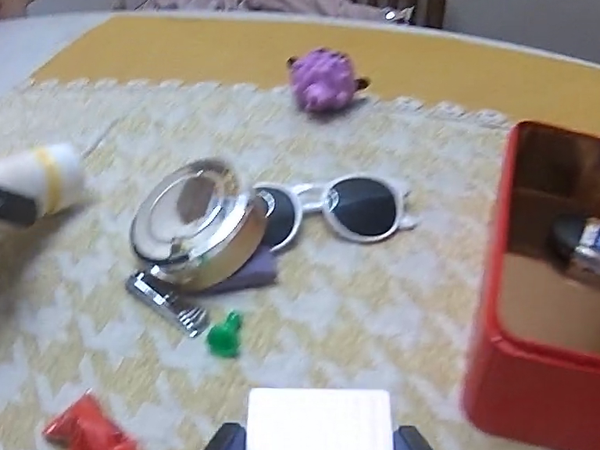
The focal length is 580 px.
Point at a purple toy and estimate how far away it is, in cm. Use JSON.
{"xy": [323, 81], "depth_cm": 42.0}
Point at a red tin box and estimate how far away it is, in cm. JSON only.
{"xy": [579, 367], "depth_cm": 20.7}
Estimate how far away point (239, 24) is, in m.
0.589
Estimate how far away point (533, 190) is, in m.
0.361
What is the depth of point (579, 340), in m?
0.286
